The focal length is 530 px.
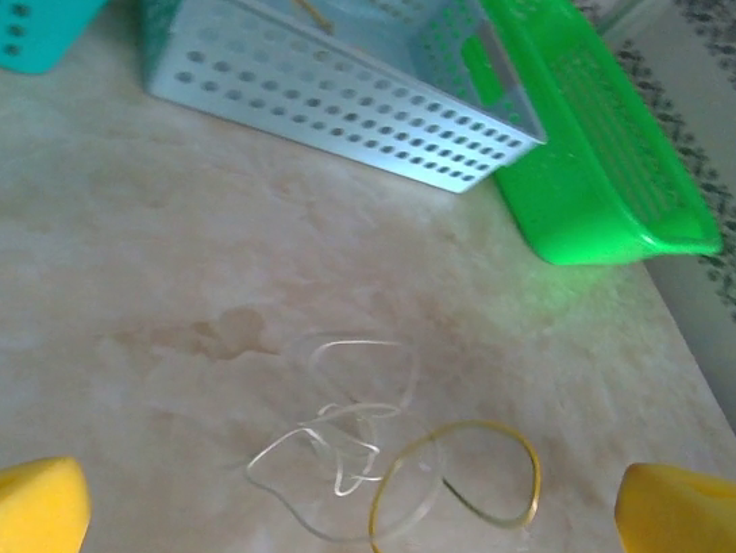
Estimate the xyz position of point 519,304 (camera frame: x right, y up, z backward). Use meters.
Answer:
(0.123, -0.023, -0.439)

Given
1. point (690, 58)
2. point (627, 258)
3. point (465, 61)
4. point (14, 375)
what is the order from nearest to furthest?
point (14, 375) < point (465, 61) < point (627, 258) < point (690, 58)

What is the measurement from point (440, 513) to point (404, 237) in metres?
0.186

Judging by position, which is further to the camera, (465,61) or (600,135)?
(600,135)

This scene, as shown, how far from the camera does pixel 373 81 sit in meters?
0.318

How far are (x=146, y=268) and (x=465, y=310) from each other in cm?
22.6

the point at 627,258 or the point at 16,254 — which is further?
the point at 627,258

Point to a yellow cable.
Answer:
[458,496]

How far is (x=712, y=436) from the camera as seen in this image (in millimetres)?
554

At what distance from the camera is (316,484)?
0.245m

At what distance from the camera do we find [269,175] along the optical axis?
0.327 meters

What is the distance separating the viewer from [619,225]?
1.378 feet

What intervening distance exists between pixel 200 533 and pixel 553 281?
0.390 m

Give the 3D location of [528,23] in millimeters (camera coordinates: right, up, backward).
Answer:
(198, 311, -669)

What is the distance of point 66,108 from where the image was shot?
0.259 meters

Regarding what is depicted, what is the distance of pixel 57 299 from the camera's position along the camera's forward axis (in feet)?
0.695

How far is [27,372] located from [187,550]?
0.091 meters

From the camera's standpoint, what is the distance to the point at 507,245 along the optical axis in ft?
1.562
